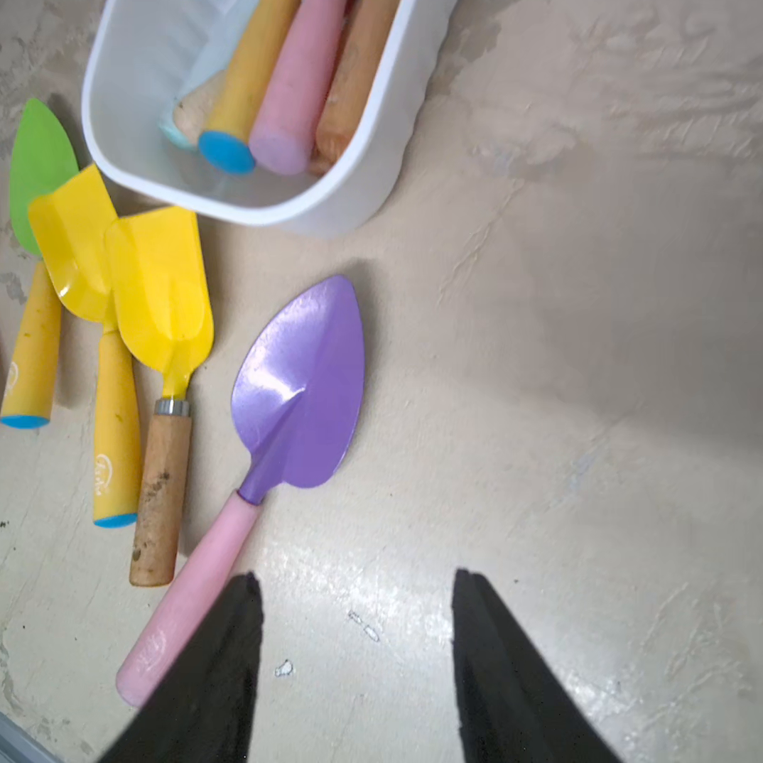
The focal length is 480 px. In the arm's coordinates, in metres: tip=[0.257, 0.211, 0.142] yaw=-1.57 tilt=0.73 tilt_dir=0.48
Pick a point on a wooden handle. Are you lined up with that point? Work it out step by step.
Wooden handle: pixel (163, 494)
Going straight down, the gripper lands at: (466, 504)
Offset right in the picture ≈ -0.154 m
Offset up in the picture ≈ -0.003 m
Picture right, in the arm's axes = (cos(yaw), sin(yaw)) = (cos(-1.57), sin(-1.57)) = (0.001, -1.000)
Picture up, in the arm's axes = (-sin(yaw), cos(yaw)) = (1.000, 0.001)
Move = offset right × picture right + offset up × picture up = -0.154 × (0.001, -1.000) + (-0.003) × (1.000, 0.001) = (-0.003, 0.154) m
Goal = tip + move = (0.257, 0.211) + (-0.003, 0.154) = (0.254, 0.365) m
Distance to move = √((-0.003)² + 0.154²) = 0.154 m
Lined up (within 0.02 m)? 0.154 ≥ 0.02, so no
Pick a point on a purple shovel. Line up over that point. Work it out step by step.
Purple shovel: pixel (302, 391)
Going straight down, the gripper lands at: (466, 504)
Offset right in the picture ≈ -0.080 m
Offset up in the picture ≈ 0.048 m
Picture right, in the arm's axes = (cos(yaw), sin(yaw)) = (cos(-1.57), sin(-1.57)) = (0.001, -1.000)
Picture up, in the arm's axes = (-sin(yaw), cos(yaw)) = (1.000, 0.001)
Move = offset right × picture right + offset up × picture up = -0.080 × (0.001, -1.000) + 0.048 × (1.000, 0.001) = (0.048, 0.080) m
Goal = tip + move = (0.257, 0.211) + (0.048, 0.080) = (0.305, 0.291) m
Distance to move = √(0.048² + 0.080²) = 0.093 m
Lined up before moving (within 0.02 m)? 0.093 ≥ 0.02, so no
